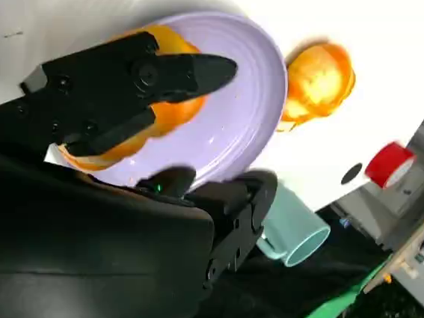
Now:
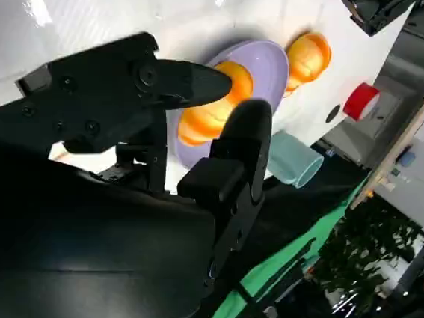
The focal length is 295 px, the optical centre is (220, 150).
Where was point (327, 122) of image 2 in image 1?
[342, 183]
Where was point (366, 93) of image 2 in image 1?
[396, 156]
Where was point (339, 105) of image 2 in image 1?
[360, 165]
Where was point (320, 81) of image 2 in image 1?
[337, 125]
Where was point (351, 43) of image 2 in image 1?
[384, 82]
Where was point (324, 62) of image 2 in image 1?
[344, 87]
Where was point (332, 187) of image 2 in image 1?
[342, 266]
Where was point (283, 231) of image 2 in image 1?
[274, 313]
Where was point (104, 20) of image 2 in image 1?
out of view
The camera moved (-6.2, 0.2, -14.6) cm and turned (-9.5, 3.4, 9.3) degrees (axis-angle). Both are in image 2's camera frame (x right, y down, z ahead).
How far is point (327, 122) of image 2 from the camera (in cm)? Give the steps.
Same point in image 1: (342, 183)
Lens distortion: small
Without the rotation = (342, 183) rotated by (9.5, -3.4, -9.3) degrees = (322, 116)
Parallax in y = 116 - 122 = -6 px, too small to triangulate
Depth by eye ≈ 74.5 cm
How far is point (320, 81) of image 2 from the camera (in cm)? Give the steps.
Same point in image 1: (337, 125)
Lens distortion: small
Without the rotation = (337, 125) rotated by (9.5, -3.4, -9.3) degrees = (311, 58)
Parallax in y = 58 - 81 = -23 px
Pixels from centre = 58 - 150 = -92 px
Depth = (focal length * move down - pixels from centre * move ahead) / parallax = (295 * 0.2 - (-92) * (-14.6)) / (-23) = (59 - 1343.2) / (-23) = -1284.2 / (-23) = 55.8 cm
